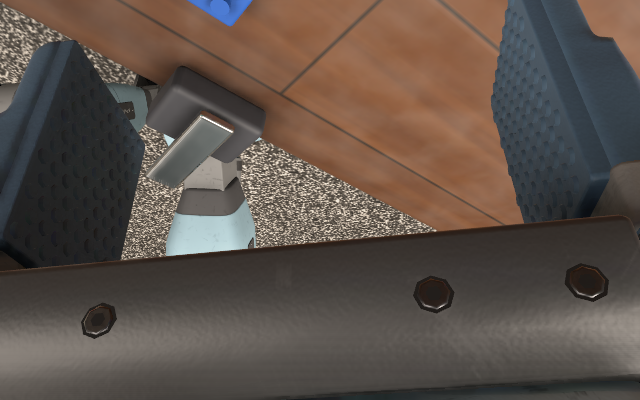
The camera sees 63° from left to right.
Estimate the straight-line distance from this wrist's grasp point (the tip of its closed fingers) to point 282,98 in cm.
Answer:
29.5

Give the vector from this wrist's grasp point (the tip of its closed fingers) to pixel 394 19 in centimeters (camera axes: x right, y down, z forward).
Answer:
(5.4, -8.8, 21.7)

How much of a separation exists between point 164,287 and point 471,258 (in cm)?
4.0

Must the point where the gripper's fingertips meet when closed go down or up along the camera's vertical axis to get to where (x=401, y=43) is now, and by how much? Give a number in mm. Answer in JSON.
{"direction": "up", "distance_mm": 77}

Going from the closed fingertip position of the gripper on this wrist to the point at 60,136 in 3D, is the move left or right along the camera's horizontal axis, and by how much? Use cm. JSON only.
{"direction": "left", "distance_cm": 4.9}

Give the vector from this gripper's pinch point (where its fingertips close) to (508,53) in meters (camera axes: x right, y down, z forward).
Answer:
(0.046, -0.001, -0.014)

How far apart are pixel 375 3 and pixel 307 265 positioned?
0.30 meters

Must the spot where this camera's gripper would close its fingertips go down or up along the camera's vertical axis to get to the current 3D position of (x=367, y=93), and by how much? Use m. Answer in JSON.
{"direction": "up", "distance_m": 0.052}

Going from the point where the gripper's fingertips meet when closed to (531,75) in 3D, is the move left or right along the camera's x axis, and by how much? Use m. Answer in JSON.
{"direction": "right", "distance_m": 0.045}

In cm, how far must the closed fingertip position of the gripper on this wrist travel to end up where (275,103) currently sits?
30.0

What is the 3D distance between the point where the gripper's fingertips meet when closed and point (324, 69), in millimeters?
268

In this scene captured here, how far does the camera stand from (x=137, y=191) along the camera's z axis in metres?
1.98

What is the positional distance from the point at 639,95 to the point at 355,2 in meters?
0.28

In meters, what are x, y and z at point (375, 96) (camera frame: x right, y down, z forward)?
(0.043, -0.081, 0.406)

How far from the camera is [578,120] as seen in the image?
0.08m

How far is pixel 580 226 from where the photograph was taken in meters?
0.07

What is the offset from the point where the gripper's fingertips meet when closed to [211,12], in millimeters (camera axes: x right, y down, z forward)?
(-64, -88, 203)

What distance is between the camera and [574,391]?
0.185 ft

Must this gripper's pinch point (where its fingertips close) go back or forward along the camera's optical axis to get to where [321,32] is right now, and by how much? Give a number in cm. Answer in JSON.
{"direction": "forward", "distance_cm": 23.1}

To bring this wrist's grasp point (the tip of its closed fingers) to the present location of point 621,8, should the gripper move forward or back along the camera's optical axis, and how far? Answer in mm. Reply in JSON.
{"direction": "forward", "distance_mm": 196}
